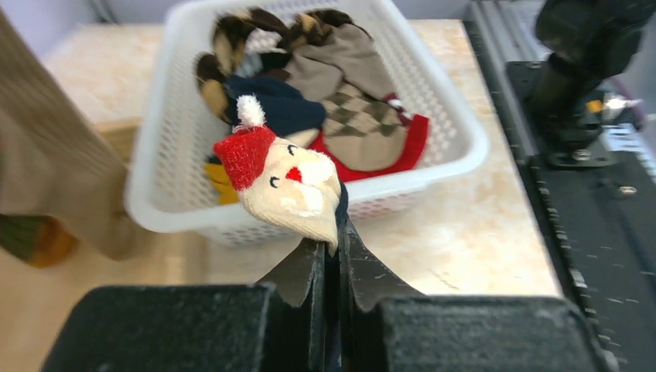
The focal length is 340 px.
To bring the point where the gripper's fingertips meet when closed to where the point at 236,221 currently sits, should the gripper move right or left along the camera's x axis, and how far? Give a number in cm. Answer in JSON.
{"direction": "left", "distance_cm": 6.2}

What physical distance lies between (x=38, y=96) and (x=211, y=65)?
228 millimetres

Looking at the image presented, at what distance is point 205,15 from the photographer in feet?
1.361

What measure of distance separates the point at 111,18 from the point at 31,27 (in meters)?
0.169

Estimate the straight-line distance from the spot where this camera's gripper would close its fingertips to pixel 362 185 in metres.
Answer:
0.084

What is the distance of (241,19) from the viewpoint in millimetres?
386

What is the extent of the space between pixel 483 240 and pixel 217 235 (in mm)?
238

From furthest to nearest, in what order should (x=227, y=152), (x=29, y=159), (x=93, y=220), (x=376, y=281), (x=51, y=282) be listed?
(x=51, y=282), (x=93, y=220), (x=29, y=159), (x=227, y=152), (x=376, y=281)

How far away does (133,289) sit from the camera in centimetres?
3.5

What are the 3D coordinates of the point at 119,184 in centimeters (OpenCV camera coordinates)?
(-17.3, -0.1, 26.7)

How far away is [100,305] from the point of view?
34 mm

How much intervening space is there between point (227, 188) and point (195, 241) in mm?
61

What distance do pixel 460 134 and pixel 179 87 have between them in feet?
0.912

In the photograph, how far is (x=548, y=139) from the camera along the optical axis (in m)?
0.377

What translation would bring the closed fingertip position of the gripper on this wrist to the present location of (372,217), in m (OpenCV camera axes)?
(0.036, 0.010, 0.163)

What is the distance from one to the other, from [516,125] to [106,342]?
0.458 meters

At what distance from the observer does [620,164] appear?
13.90 inches

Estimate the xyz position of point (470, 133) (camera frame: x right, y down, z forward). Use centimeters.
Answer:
(10.5, -4.0, 25.5)

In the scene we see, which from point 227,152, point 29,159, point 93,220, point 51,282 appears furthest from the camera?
point 51,282

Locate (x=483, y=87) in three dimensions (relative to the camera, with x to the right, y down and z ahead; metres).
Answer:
(0.206, -0.135, 0.457)

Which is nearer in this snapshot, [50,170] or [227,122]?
[50,170]

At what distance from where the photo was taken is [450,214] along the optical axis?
1.088 ft

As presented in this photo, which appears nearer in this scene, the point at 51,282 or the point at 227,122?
the point at 51,282

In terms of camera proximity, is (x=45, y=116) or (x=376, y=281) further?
(x=45, y=116)

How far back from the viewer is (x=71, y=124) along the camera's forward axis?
212 mm

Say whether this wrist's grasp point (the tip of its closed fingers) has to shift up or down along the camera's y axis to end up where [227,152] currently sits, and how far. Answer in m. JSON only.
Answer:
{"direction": "up", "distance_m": 0.030}

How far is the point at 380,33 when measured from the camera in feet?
1.323
